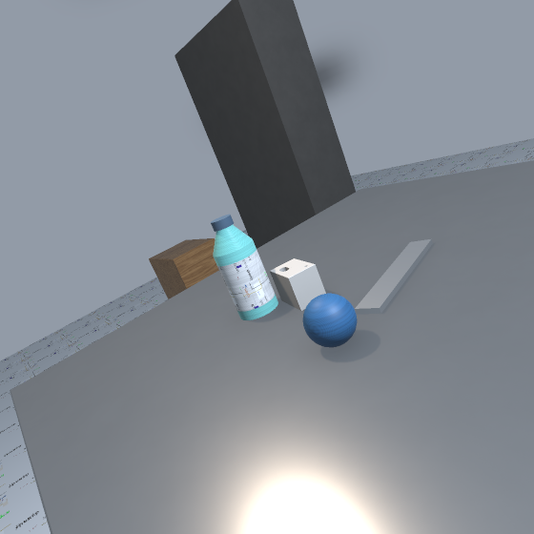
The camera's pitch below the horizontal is 16°.
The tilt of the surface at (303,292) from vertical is 0°.
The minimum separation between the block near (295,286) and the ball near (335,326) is 9.3 centimeters.
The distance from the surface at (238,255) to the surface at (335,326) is 20.5 centimeters.
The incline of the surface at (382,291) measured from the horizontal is 0°.
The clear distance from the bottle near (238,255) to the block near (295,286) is 0.5 centimeters.
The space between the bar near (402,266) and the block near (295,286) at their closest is 6.9 centimeters.
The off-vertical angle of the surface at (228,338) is 90°.
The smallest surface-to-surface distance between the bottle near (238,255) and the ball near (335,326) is 14.0 centimeters.
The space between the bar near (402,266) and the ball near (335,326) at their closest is 3.5 centimeters.
